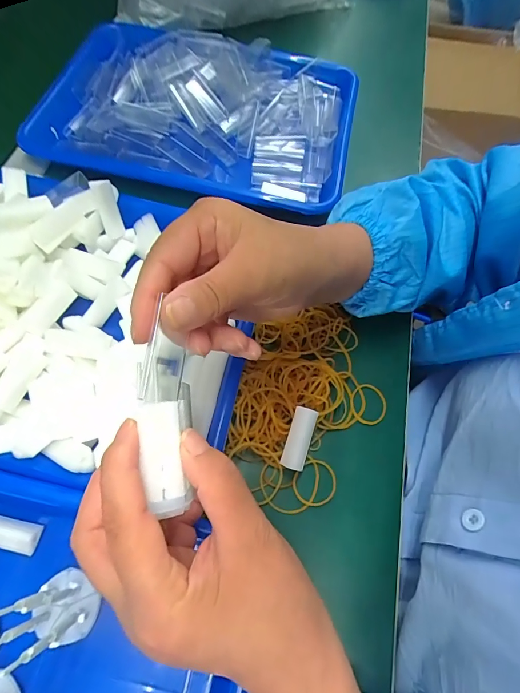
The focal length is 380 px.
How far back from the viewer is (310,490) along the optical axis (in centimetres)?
28.4

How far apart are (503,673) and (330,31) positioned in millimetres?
857

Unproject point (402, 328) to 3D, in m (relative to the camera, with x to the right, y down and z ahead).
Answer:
(0.127, -0.016, 0.341)

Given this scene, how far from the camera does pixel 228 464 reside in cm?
18.2

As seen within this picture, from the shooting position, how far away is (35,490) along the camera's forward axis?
0.822 ft

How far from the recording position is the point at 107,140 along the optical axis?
40.9 centimetres

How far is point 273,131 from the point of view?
423mm

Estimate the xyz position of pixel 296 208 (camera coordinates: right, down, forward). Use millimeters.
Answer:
(35, -135, 372)

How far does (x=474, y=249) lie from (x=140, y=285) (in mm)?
261

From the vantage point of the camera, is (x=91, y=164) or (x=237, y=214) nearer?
(x=237, y=214)

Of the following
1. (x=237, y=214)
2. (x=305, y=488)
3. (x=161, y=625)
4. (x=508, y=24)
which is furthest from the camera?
(x=508, y=24)

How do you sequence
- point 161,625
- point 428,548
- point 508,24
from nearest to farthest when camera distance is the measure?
point 161,625
point 428,548
point 508,24

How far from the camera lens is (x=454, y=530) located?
0.728ft

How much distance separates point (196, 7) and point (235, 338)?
1.726 ft

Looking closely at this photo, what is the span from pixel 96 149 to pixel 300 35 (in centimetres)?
46.8

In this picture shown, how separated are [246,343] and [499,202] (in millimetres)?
218

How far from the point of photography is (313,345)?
33.0 centimetres

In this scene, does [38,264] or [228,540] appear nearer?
[228,540]

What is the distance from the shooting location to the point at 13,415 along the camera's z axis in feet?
0.90

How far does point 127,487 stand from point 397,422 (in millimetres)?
224

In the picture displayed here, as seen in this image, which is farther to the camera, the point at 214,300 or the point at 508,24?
the point at 508,24

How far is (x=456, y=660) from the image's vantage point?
19.3cm

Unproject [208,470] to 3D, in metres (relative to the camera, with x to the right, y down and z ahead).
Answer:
(-0.023, 0.057, 0.175)
